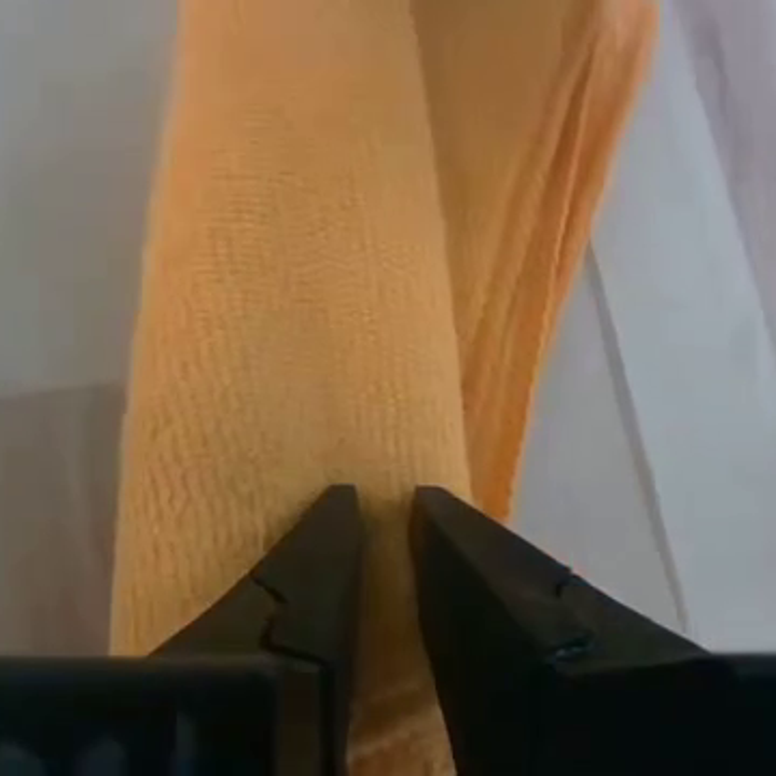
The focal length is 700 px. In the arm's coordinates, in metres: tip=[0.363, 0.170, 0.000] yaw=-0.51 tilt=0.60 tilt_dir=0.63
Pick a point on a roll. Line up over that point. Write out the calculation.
Roll: pixel (369, 464)
Spot straight below the gripper: (384, 511)
Gap right in the picture: about -0.004 m
Gap up in the picture: about 0.007 m
Picture right, in the arm's axes = (cos(yaw), sin(yaw)) = (cos(-0.51), sin(-0.51)) = (0.873, -0.488)
Picture up, in the arm's axes = (-sin(yaw), cos(yaw)) = (0.488, 0.873)
Move = gap right * picture right + gap up * picture up = -0.004 * (0.873, -0.488) + 0.007 * (0.488, 0.873) = (0.000, 0.008) m
Goal = tip + move = (0.363, 0.170) + (0.000, 0.008) = (0.363, 0.178) m
Length of the move = sqrt(0.000^2 + 0.008^2) = 0.008 m
Lined up before moving (within 0.02 m)? 0.008 < 0.02, so yes
